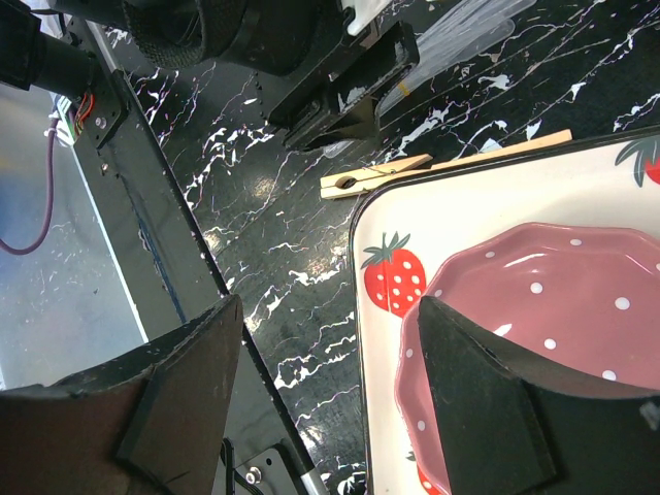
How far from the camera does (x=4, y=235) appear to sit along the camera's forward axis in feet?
2.092

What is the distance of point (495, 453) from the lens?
79 millimetres

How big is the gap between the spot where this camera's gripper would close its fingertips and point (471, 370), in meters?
0.066

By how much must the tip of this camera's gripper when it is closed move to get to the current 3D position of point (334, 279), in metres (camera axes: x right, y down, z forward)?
(0.002, 0.004, 0.183)

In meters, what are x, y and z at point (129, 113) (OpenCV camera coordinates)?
(-0.247, -0.167, 0.484)

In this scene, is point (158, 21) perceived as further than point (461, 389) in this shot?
Yes

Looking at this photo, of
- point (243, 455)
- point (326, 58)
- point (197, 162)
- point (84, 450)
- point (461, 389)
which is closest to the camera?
point (84, 450)

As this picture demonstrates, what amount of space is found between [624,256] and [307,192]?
23.0cm

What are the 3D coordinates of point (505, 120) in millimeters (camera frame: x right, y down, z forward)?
(116, -89, 271)

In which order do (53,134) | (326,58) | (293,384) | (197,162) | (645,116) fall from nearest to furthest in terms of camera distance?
1. (326,58)
2. (645,116)
3. (293,384)
4. (197,162)
5. (53,134)

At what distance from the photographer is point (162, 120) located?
0.455m

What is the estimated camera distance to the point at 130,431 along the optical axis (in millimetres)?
68

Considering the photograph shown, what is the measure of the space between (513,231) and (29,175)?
68.2 centimetres

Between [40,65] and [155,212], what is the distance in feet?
0.731

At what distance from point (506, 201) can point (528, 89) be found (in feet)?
0.252

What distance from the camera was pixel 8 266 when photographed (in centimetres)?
62.4

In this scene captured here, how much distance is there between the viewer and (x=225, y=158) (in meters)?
0.402

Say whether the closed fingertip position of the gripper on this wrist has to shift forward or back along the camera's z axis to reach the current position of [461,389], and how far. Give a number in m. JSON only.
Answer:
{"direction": "back", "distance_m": 0.049}

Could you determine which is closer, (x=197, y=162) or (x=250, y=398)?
(x=250, y=398)

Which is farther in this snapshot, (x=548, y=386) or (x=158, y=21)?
(x=158, y=21)

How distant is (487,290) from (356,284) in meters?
0.092

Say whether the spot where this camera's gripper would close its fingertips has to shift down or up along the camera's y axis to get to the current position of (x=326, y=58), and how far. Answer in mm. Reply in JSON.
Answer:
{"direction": "up", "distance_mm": 112}

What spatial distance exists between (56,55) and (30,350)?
0.403m

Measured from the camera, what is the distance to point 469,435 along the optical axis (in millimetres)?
94

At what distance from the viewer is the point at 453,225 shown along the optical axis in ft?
0.920

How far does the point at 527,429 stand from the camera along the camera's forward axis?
6.6 cm

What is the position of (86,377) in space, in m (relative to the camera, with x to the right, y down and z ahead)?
(-0.048, 0.024, 0.077)
